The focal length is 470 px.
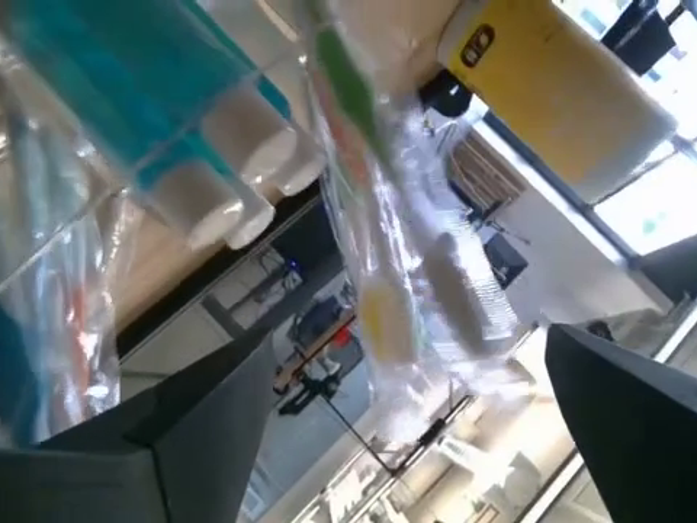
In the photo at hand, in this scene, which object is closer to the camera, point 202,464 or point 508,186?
point 202,464

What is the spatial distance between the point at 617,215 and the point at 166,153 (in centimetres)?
544.0

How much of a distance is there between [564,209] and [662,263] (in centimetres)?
111.7

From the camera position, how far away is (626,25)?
6.941 ft

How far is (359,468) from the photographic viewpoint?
4.499 metres

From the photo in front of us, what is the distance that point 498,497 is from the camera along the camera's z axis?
13.657 ft

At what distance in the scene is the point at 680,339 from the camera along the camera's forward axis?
295.3cm

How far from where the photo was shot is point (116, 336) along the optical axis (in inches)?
16.74

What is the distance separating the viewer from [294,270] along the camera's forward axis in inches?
112.21

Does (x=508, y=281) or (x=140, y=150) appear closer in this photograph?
(x=140, y=150)

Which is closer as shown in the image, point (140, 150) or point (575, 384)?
point (575, 384)

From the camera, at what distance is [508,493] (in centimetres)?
414.2

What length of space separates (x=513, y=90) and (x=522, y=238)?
209.02 inches

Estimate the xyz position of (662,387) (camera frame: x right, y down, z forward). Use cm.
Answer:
(4.9, 2.0, 7.0)

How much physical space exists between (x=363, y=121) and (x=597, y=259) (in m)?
5.480

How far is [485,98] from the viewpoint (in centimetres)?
44.4

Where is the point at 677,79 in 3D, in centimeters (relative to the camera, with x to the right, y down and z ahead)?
(244.7, -135.8, 332.6)
